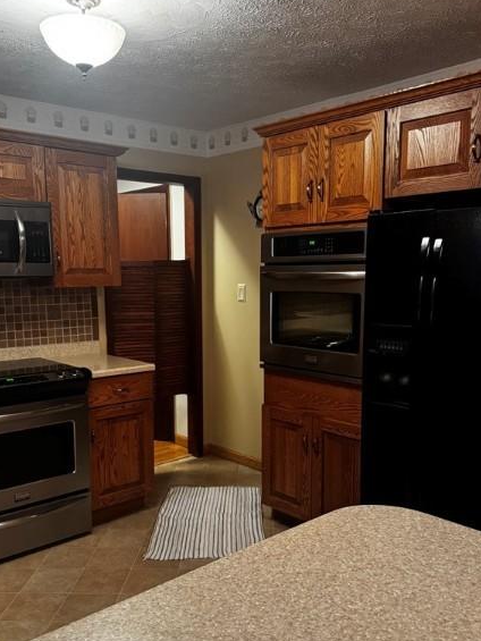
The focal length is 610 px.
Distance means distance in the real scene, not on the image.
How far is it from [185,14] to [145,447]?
7.29 ft

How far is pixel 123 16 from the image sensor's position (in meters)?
2.50

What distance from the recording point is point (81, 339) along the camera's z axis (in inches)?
155

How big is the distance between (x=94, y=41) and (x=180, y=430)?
3.43m

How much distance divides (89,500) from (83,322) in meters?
1.21

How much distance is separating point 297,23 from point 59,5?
3.07 ft

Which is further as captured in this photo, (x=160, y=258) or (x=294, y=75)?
(x=160, y=258)

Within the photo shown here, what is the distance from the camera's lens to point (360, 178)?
2830 mm

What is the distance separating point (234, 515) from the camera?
3545 millimetres

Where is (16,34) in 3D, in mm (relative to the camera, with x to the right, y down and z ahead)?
(-945, -1200, 2651)

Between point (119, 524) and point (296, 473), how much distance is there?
42.4 inches

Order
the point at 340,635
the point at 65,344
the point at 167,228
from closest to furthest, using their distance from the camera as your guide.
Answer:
the point at 340,635, the point at 65,344, the point at 167,228

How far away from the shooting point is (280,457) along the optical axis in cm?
326

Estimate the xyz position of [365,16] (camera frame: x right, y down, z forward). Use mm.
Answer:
(494, -1195, 2512)

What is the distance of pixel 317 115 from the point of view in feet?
9.73

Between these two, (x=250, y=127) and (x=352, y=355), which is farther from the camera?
(x=250, y=127)

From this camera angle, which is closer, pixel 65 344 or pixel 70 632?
pixel 70 632

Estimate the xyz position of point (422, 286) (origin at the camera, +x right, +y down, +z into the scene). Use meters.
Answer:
(0.74, -0.14, 2.53)

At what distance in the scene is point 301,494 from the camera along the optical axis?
3.16 metres

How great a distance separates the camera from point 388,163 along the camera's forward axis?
8.96 ft

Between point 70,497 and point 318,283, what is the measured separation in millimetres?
1706

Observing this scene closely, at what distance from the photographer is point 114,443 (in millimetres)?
3367

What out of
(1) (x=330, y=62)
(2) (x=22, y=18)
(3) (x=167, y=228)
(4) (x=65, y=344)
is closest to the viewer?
(2) (x=22, y=18)
